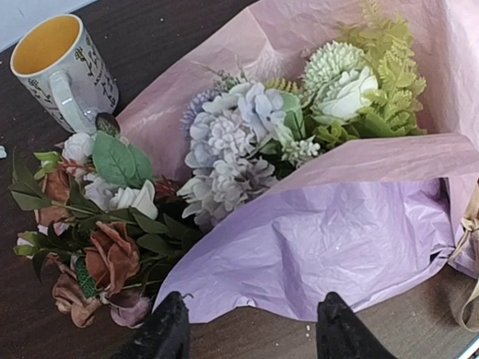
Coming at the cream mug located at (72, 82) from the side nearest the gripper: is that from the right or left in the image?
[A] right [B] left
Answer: [A]
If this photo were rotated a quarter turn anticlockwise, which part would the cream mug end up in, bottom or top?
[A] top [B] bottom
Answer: [B]
